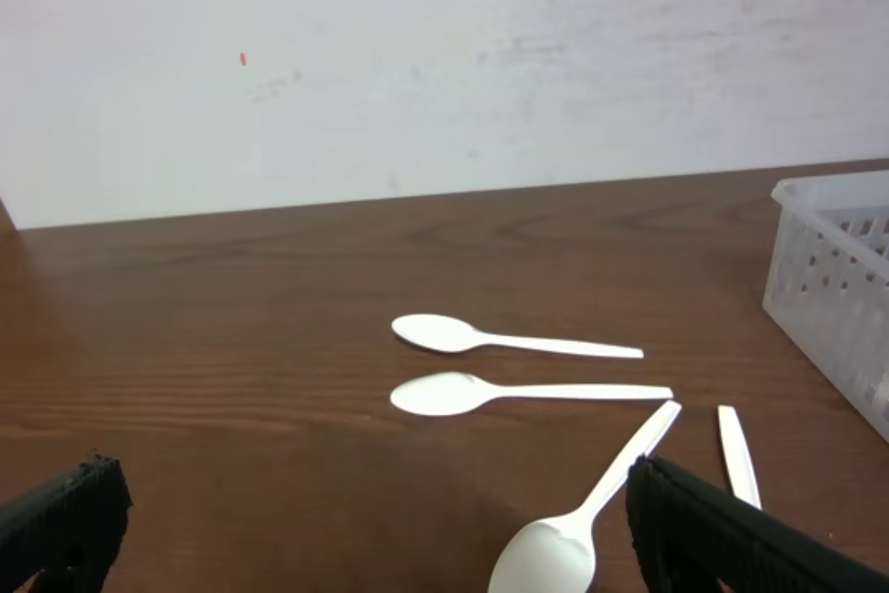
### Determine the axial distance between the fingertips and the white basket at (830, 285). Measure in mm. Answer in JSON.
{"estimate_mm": 199}

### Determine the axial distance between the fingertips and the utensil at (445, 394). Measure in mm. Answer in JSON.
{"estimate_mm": 209}

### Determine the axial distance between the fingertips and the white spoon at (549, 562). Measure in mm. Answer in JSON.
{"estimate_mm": 93}

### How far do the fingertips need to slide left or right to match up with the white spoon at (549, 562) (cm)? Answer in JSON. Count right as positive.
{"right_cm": 8.1}

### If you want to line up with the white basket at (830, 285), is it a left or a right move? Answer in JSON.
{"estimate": "right"}

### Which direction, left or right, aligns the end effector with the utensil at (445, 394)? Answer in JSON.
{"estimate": "right"}

